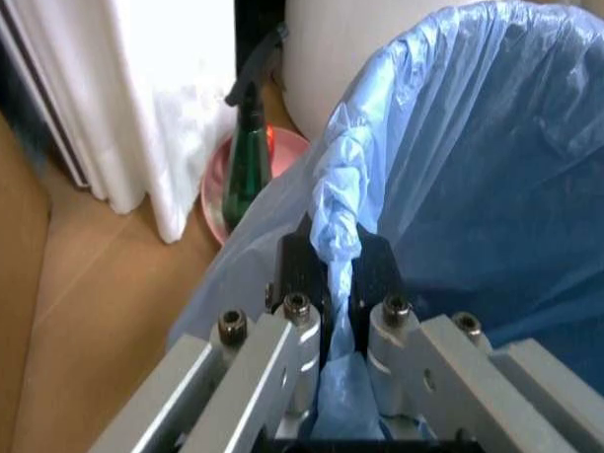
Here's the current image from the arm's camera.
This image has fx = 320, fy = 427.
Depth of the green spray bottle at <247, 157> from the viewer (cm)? About 39.4 cm.
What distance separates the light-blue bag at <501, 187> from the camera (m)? About 0.205 m.
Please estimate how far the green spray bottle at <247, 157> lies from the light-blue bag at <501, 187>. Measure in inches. About 10.9 in.
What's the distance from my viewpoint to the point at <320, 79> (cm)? About 51.8 cm.
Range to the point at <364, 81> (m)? About 0.132 m.
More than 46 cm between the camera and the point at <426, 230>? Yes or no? No.
